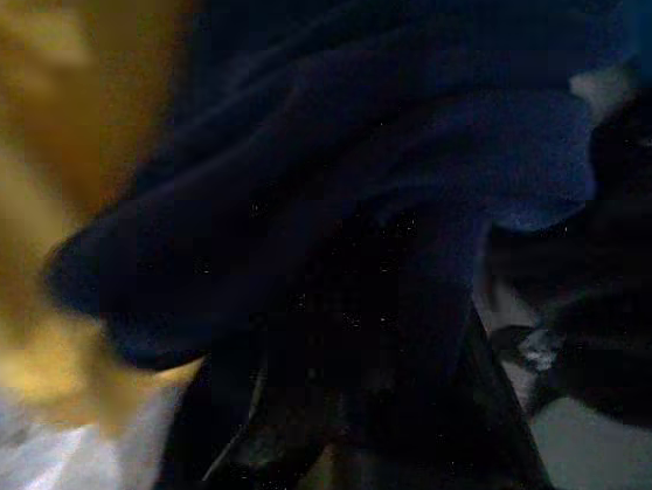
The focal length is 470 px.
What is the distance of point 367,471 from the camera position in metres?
0.06

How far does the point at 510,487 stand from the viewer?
0.06 m

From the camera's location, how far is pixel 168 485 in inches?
2.65

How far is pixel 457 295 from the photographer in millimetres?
61

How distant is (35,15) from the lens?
140mm

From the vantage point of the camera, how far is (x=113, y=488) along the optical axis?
682mm

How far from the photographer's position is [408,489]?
5.7 cm

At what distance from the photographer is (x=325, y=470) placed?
6.0 centimetres
